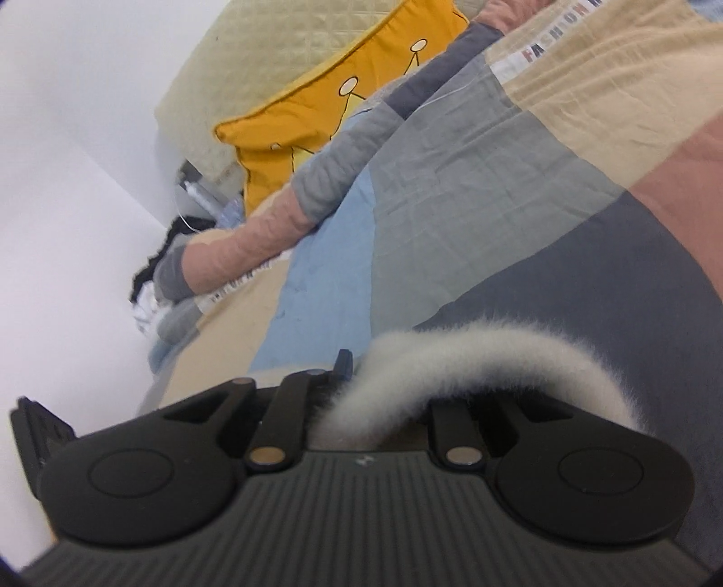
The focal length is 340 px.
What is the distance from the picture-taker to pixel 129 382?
36.90 inches

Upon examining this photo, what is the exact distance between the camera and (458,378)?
8.1 centimetres

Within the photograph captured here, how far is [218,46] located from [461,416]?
102.8 cm

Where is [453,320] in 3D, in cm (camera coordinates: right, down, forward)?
(4.6, 2.1, 17.1)

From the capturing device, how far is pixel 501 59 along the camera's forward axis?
278 mm

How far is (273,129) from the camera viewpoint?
66.8 cm

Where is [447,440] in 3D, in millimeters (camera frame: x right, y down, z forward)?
(16, 33, 61)

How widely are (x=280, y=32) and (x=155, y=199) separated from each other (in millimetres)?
977

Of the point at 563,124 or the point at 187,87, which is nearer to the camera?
the point at 563,124

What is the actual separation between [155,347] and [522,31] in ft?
2.791

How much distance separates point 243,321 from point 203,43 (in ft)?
2.794

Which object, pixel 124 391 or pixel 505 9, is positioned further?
pixel 124 391

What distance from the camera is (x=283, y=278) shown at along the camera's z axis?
40.8 cm

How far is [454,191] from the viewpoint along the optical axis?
9.54 inches

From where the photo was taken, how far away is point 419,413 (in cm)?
8.3

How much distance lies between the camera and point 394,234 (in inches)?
10.52

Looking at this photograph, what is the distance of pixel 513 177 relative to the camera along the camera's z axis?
20.2 cm

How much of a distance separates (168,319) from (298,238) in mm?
369

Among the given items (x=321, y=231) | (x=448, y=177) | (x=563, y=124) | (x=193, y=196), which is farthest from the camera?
(x=193, y=196)

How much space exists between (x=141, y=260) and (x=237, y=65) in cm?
92.0

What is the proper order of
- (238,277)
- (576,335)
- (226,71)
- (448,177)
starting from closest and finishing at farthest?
(576,335) → (448,177) → (238,277) → (226,71)

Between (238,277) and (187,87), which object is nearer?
(238,277)

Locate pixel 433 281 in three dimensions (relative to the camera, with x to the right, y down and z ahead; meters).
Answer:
(0.040, 0.001, 0.201)
